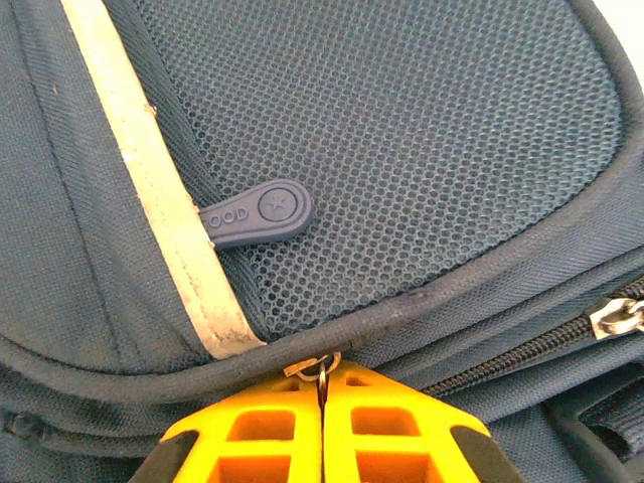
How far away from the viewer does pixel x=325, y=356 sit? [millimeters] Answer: 86 mm.
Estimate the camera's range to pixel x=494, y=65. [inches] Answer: 4.1 in.
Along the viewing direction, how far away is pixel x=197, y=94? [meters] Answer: 0.101 m.
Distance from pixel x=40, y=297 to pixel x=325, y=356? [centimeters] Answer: 6.9 cm.
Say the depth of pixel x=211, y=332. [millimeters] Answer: 82 mm.
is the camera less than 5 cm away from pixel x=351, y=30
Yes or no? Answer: No.
